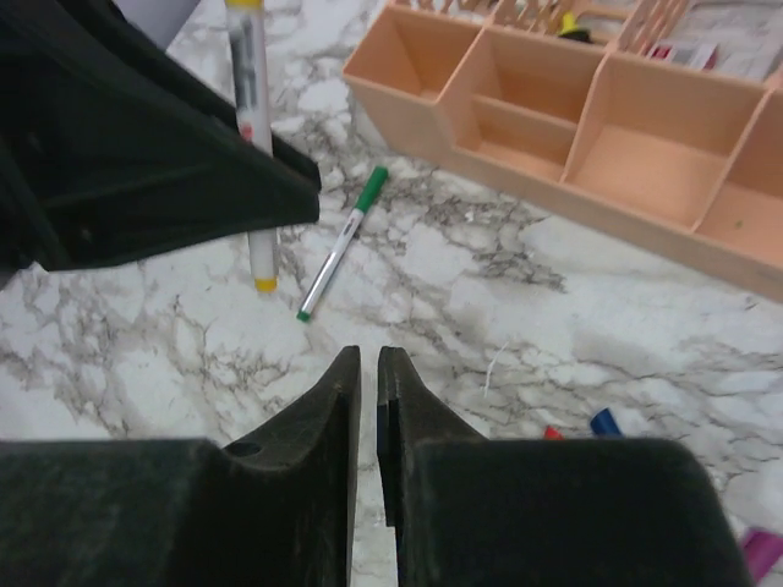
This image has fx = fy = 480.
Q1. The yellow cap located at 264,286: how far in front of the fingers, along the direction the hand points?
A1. Estimated 4.2cm.

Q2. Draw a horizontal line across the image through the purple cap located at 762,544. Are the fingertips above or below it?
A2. In the image, the fingertips are above the purple cap located at 762,544.

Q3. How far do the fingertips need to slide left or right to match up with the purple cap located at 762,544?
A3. Around 19.1cm to the right.

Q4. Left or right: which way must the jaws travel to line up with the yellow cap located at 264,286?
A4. Left, as far as I can tell.

